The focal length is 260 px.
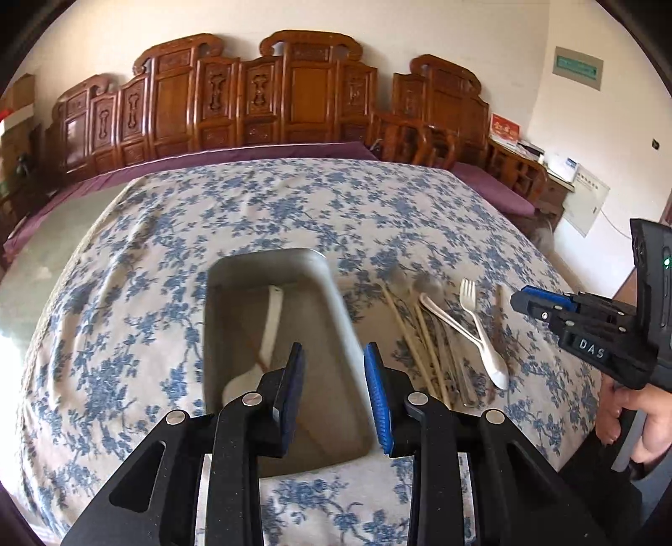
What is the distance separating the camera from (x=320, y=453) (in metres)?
0.18

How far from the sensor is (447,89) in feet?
3.58

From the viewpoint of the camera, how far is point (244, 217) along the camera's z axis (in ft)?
1.32

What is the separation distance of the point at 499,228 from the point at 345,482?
0.59m

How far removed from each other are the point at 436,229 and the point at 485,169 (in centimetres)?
136.5

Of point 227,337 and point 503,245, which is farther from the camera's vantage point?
point 503,245

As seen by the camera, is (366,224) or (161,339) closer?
(161,339)

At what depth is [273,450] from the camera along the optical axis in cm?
6.5

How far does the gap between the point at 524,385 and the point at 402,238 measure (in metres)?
0.29

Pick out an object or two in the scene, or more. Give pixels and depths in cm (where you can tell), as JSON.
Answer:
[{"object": "white fork", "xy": [473, 303], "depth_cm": 31.9}, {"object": "white plastic spoon", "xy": [462, 332], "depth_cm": 26.7}, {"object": "metal tray", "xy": [336, 311]}, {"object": "thin brown chopstick", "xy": [257, 352], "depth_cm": 23.7}, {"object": "flowered tabletop", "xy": [126, 294], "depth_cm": 25.9}, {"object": "single brown chopstick", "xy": [499, 311], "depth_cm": 31.4}]

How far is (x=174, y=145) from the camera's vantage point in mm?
979

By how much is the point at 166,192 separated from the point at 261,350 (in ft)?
1.51

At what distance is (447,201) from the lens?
55.6cm

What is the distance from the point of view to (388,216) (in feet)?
1.48

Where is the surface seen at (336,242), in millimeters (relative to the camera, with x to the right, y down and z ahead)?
(1, -64, 377)

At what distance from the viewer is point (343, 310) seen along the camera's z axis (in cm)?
22.2

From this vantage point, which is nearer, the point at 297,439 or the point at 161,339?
the point at 297,439

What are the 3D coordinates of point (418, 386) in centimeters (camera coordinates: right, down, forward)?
(8.1, 9.8, 23.1)
